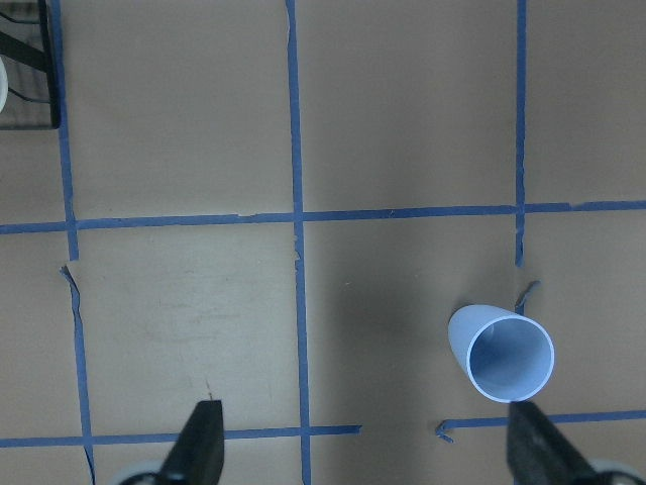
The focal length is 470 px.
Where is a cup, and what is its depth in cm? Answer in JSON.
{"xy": [501, 348], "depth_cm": 49.8}
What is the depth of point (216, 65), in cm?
48.8
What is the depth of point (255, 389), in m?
0.519
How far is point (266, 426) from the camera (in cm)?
52.3
